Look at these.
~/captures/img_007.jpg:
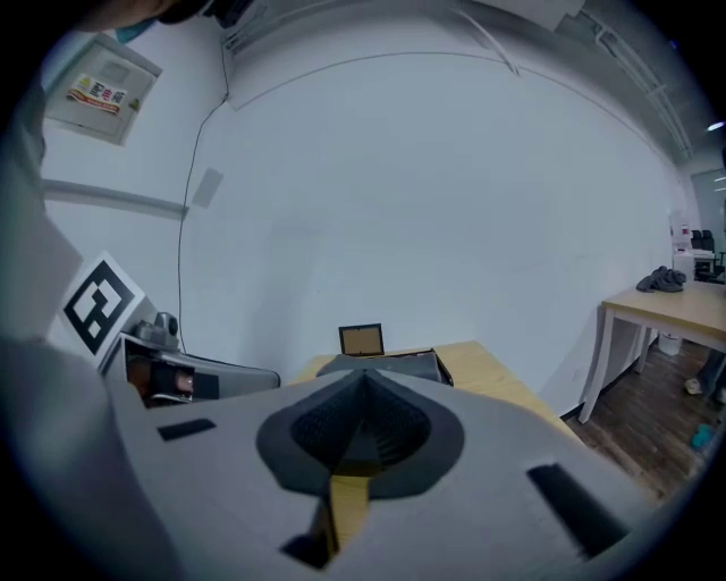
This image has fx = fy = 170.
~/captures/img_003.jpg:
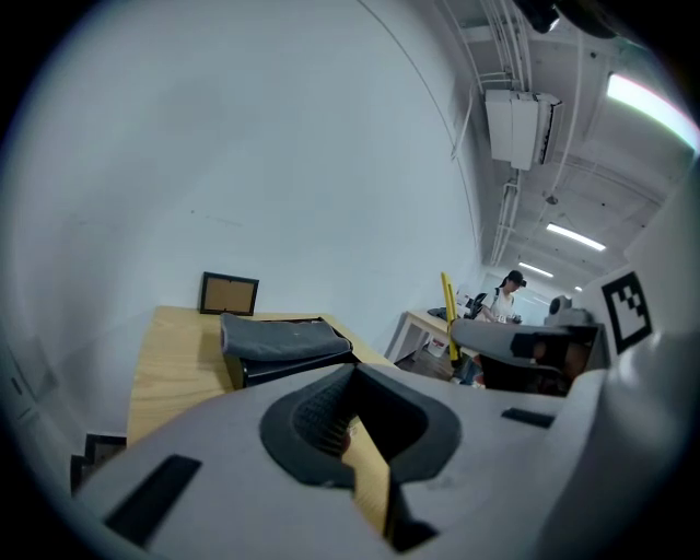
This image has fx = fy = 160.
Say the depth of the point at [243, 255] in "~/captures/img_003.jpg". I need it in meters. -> Around 0.397 m.
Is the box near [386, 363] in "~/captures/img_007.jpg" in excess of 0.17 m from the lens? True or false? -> True.
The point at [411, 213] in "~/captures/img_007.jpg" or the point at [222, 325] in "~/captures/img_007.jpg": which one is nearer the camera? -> The point at [411, 213] in "~/captures/img_007.jpg".
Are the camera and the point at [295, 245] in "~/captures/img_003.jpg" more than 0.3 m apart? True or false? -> True.
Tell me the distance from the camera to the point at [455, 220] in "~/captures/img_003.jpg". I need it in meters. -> Around 1.473 m.
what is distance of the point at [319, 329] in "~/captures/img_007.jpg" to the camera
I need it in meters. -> Around 0.609 m.
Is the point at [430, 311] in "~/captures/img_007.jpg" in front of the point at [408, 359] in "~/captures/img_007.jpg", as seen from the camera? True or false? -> False.
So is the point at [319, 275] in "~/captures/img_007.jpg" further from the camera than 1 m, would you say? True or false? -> False.
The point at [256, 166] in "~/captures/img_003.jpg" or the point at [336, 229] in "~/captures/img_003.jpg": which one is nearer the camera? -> The point at [256, 166] in "~/captures/img_003.jpg".
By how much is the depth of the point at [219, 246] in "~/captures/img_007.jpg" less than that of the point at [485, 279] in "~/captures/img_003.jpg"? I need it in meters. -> 4.097 m.
